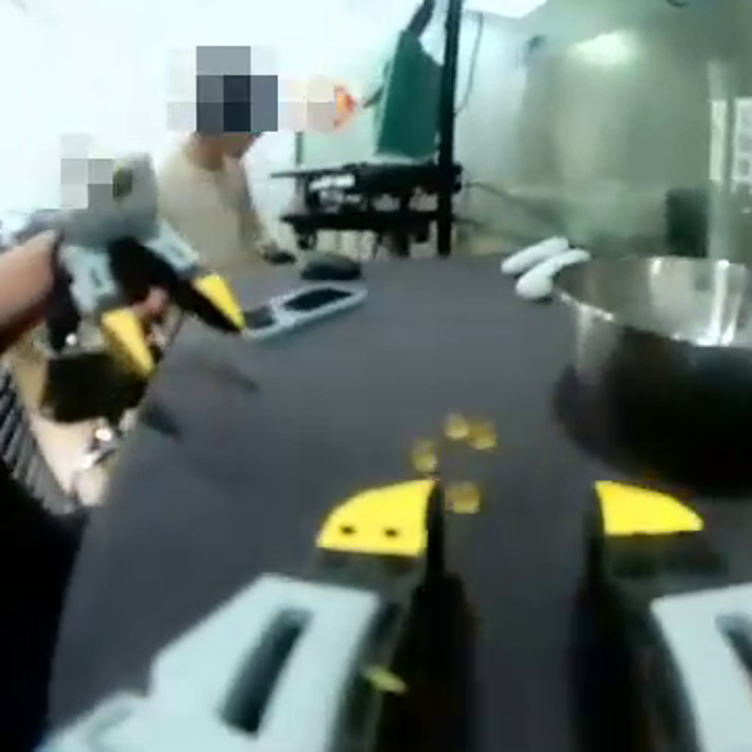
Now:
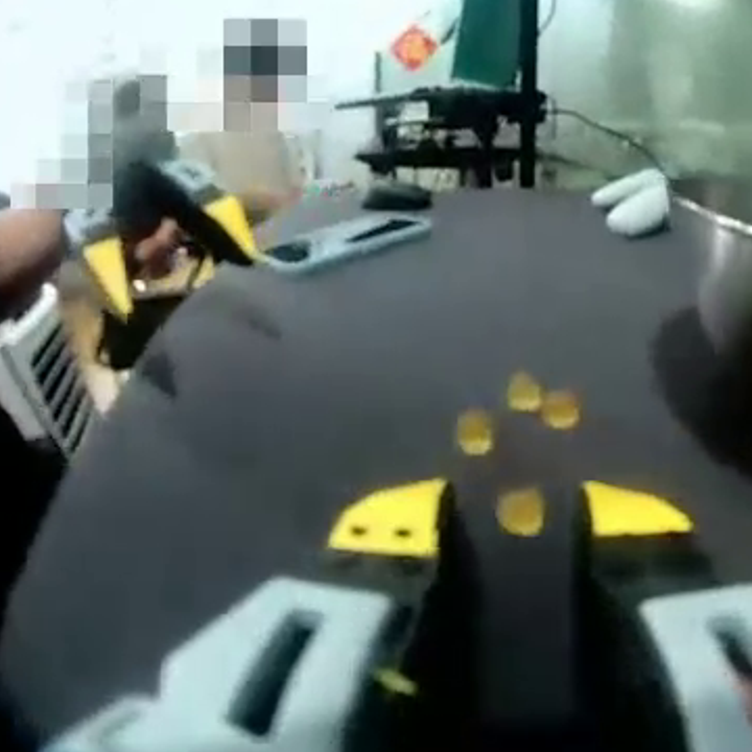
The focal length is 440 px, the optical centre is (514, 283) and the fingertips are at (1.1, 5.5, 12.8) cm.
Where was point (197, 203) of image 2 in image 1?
[185, 279]
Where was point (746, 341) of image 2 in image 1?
[613, 389]
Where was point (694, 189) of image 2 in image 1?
[574, 275]
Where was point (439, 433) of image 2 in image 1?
[398, 457]
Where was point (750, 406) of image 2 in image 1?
[628, 431]
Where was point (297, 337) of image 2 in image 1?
[270, 390]
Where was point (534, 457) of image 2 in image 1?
[466, 471]
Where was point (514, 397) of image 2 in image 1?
[449, 430]
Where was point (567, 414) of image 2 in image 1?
[487, 440]
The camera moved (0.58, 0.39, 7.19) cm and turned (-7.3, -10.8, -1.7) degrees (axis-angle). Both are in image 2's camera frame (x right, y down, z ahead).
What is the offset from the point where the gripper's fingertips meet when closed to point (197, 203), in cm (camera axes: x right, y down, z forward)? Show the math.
Match in image 1: (185, 279)
Lens distortion: too large to triangulate
Depth ≈ 19.9 cm
Right of the camera ≈ -18.0 cm
Down from the camera ≈ -4.6 cm
From the fingertips = (right, down, depth) - fingertips = (-18.0, -4.6, 19.9) - (1.1, 5.5, 12.8) = (-19.1, -10.1, 7.1) cm
Between the fingers? no
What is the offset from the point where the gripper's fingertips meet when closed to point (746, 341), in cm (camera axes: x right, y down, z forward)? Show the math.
Match in image 1: (613, 389)
Lens distortion: too large to triangulate
Depth ≈ 13.3 cm
Right of the camera ≈ 7.8 cm
Down from the camera ≈ 1.9 cm
From the fingertips = (right, down, depth) - fingertips = (7.8, 1.9, 13.3) - (1.1, 5.5, 12.8) = (6.7, -3.6, 0.5) cm
Between the fingers? no
